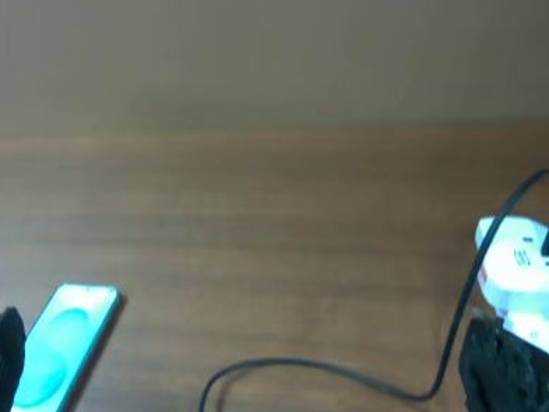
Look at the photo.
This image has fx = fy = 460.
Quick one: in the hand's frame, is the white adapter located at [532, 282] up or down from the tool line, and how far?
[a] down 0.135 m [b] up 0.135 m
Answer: a
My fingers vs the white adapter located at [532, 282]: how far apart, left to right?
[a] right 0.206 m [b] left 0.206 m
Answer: a
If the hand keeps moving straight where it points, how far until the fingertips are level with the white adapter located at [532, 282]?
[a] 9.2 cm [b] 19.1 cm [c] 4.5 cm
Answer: b
